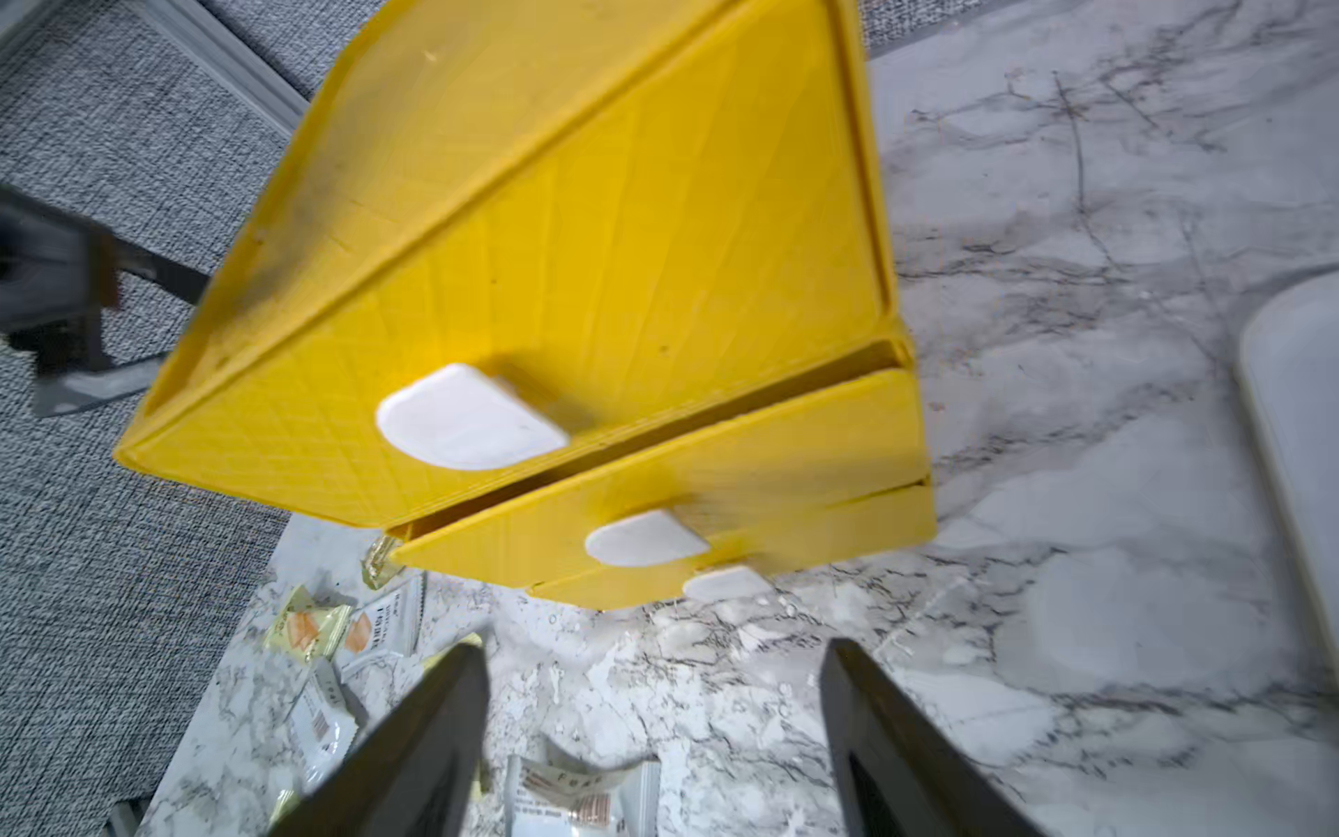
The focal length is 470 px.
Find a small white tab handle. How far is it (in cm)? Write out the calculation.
Location: (648, 538)
Edge pixels: (587, 552), (691, 529)
Apparent span = sqrt((691 - 587)^2 + (552 - 529)^2) = 107 px
True span: about 3.7 cm
Distance = focal length * true span / apparent span = 470 * 3.7 / 107 = 16.3 cm
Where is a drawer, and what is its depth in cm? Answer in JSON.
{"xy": [834, 446], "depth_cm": 13.3}
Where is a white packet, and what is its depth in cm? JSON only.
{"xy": [560, 803], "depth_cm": 23.2}
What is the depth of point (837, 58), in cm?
6.0
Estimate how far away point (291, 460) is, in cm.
12.5
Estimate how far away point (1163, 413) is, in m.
0.19
